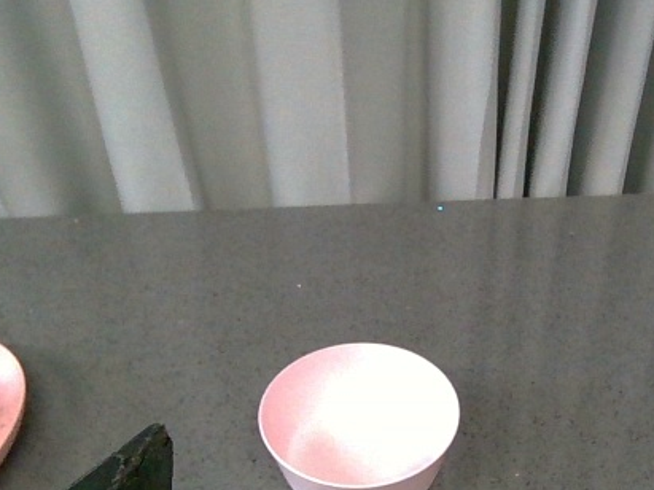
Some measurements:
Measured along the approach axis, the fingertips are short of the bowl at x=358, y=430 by 25.0 cm.
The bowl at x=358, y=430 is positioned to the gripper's left.
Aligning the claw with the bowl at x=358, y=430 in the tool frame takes 2.5 cm left and 22.0 cm down.
